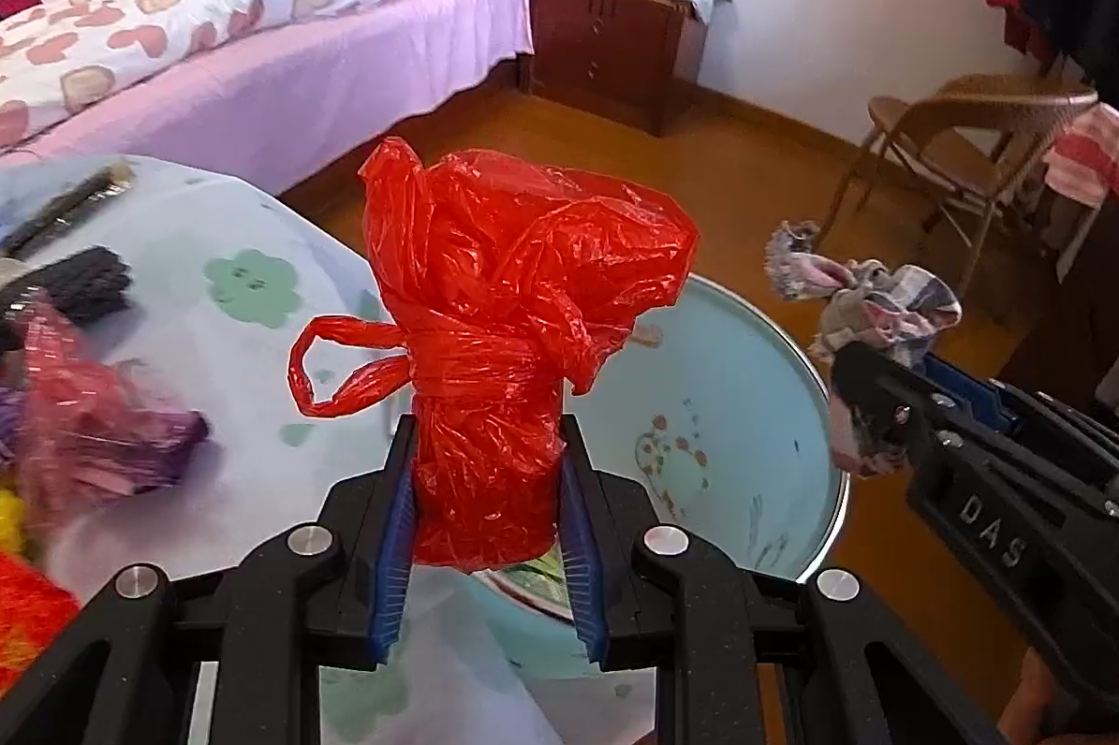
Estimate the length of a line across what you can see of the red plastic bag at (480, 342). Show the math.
Real span ≈ 7.0 cm
Edge pixels: (420, 503), (546, 165)
Span in the image = sqrt((546 - 420)^2 + (503 - 165)^2) = 361 px
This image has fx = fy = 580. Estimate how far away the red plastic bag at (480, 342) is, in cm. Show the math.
Depth = focal length * real span / span in the image = 580 * 7.0 / 361 = 11.2 cm
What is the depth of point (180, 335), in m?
0.248
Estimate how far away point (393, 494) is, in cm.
9.0
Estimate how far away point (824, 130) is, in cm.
183.0
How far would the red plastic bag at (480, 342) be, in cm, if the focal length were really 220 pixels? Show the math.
Depth = focal length * real span / span in the image = 220 * 7.0 / 361 = 4.3 cm
